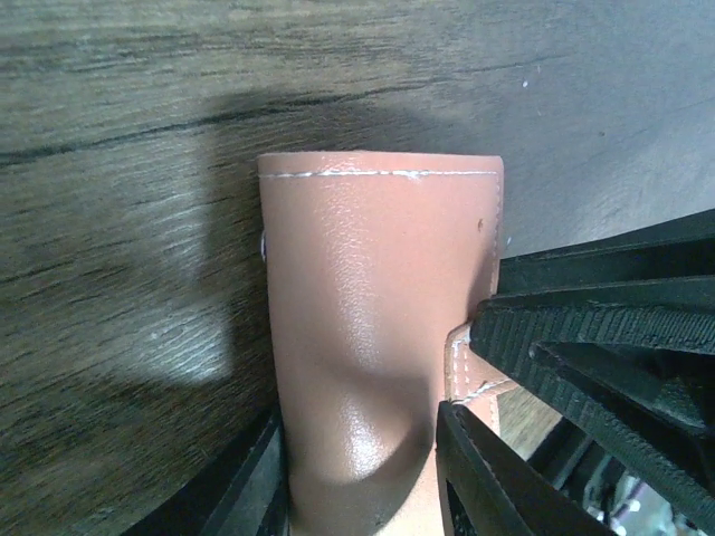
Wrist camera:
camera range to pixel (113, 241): 6.6 centimeters
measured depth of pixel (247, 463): 6.6 centimeters
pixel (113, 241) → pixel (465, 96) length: 9.2 centimeters
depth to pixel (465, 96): 11.5 centimeters
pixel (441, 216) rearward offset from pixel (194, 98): 2.1 centimeters
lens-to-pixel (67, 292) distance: 6.3 centimeters
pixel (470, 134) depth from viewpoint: 12.1 centimeters
